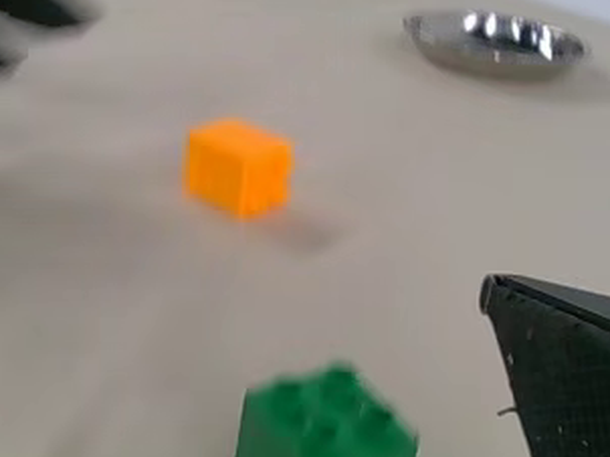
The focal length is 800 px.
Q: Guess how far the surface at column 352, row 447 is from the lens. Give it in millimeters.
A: approx. 193 mm
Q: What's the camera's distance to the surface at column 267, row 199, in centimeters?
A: approx. 38 cm
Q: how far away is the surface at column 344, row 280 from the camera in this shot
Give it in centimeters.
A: approx. 34 cm
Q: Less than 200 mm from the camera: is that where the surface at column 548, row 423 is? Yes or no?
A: yes
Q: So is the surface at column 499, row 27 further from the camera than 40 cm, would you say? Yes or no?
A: yes
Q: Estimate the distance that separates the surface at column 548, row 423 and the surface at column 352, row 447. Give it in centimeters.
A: approx. 11 cm
